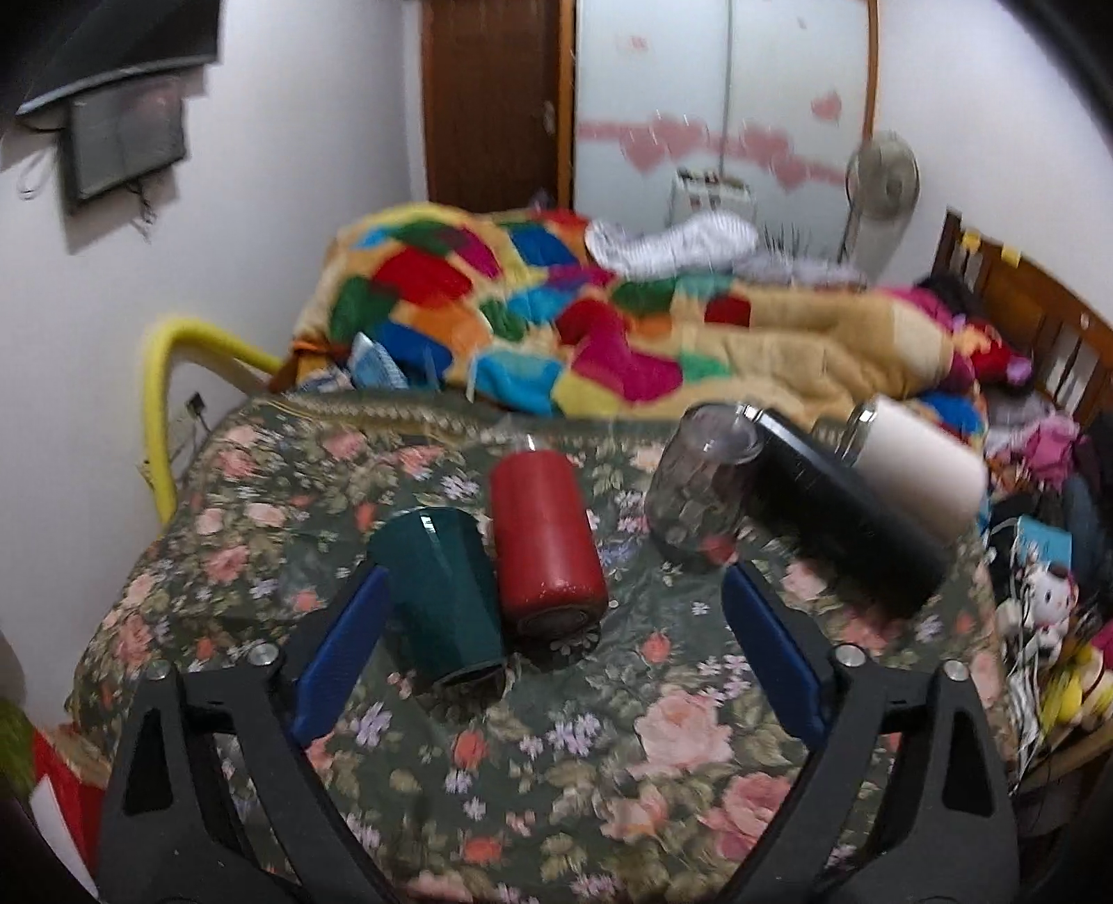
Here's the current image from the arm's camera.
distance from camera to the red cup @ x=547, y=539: 9.1 inches
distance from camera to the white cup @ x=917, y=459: 9.5 inches
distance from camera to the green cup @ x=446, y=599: 7.8 inches
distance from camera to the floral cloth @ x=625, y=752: 7.4 inches
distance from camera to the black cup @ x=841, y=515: 9.5 inches
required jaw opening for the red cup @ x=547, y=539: 2.2 inches
